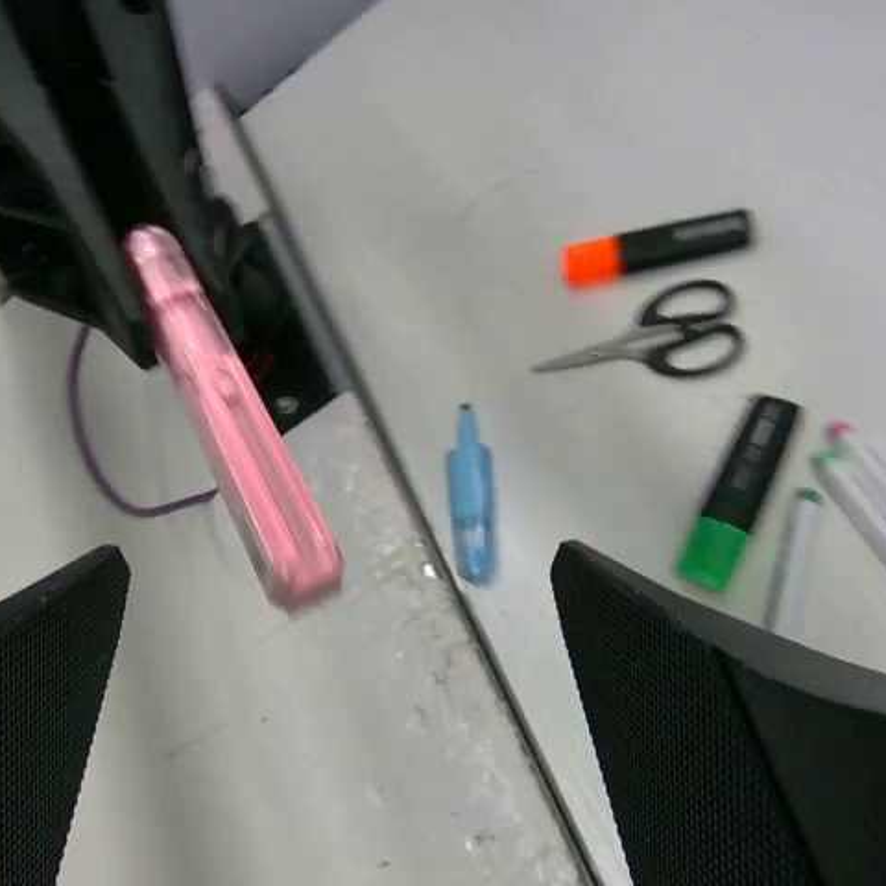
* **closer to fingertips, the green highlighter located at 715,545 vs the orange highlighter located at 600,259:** The green highlighter
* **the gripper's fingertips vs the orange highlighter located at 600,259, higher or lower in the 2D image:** Lower
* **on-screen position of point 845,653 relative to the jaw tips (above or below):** Below
